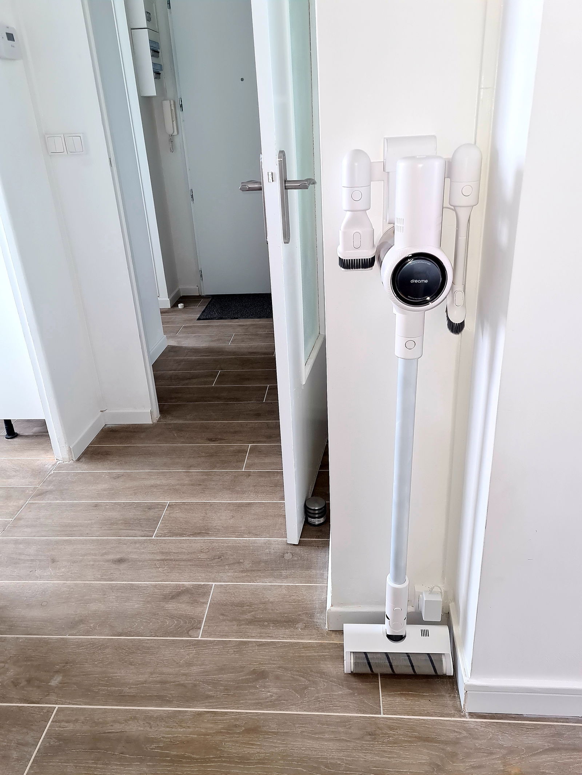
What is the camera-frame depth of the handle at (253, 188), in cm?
151.3
